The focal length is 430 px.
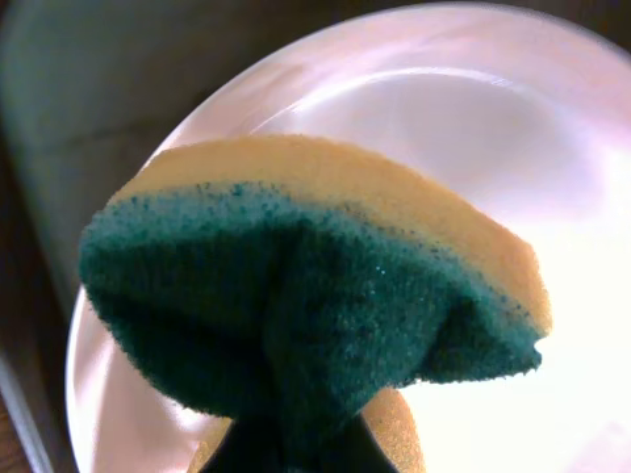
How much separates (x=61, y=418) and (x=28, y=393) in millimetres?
12

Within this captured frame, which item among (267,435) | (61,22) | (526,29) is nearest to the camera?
(267,435)

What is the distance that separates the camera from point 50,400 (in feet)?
0.389

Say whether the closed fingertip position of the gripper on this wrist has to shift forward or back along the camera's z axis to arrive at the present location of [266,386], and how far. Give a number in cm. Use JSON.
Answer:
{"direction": "back", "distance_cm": 2.2}

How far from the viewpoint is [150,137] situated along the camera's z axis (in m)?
0.109

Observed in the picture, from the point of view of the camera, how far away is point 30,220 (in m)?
0.107

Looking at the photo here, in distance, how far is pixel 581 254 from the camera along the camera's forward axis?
14.6cm

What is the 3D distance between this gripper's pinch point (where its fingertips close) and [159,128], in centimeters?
7.3

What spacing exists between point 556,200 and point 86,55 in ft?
0.468

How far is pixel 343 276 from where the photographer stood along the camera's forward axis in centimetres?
6.7

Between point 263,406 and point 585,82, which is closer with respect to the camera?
point 263,406

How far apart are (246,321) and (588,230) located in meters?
0.125

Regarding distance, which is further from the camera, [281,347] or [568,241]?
[568,241]

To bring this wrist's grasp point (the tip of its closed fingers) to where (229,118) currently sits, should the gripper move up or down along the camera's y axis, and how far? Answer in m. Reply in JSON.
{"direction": "up", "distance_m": 0.065}

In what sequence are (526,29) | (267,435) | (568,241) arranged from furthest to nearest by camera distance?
(568,241), (526,29), (267,435)

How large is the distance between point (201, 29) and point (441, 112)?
7.0cm

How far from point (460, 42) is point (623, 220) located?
0.084 metres

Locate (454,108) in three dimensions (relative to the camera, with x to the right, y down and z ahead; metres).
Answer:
(0.040, -0.038, 0.126)

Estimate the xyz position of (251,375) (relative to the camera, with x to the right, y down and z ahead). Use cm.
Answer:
(-1.1, 2.4, 7.4)

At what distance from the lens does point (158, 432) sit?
0.127 meters

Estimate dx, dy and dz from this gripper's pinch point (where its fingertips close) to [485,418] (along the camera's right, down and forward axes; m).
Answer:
(0.065, 0.032, 0.059)

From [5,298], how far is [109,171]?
44mm

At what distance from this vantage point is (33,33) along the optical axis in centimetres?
9.9

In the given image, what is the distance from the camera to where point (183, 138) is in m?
0.109

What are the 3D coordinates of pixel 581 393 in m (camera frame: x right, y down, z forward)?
(0.099, 0.059, 0.161)

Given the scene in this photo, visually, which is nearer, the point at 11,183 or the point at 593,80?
the point at 11,183

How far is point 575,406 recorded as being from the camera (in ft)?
0.530
